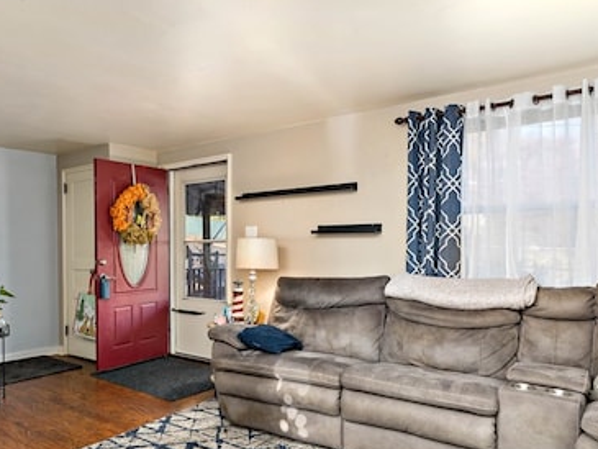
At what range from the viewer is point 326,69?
3029 millimetres

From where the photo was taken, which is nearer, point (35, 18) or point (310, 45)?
point (35, 18)

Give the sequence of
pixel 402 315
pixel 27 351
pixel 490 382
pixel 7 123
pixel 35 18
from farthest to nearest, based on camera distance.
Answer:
pixel 27 351 > pixel 7 123 > pixel 402 315 > pixel 490 382 > pixel 35 18

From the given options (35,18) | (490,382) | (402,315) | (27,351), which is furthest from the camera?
(27,351)

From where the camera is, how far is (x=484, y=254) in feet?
11.1

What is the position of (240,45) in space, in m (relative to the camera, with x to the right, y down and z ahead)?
(-0.33, -0.95, 2.58)

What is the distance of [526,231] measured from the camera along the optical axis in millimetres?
3259

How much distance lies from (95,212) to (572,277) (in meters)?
3.81

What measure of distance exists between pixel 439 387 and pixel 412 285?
85 centimetres

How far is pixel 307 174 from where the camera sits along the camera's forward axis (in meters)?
4.22

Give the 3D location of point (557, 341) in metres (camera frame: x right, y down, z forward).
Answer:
(1.38, 0.65, 2.73)

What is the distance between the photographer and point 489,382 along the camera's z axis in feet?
8.33

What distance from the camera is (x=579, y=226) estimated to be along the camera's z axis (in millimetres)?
3077

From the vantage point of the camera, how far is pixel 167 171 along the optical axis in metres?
5.08

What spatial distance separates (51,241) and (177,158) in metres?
1.76

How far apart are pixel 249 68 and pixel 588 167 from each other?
2103mm

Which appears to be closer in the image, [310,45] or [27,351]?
[310,45]

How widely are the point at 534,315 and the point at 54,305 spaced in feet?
15.3

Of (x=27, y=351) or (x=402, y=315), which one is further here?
(x=27, y=351)

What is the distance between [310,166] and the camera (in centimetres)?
422

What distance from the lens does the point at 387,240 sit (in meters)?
3.81

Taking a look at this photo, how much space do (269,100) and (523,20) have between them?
66.6 inches

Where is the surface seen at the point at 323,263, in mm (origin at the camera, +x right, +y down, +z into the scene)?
(187, 341, 4098)
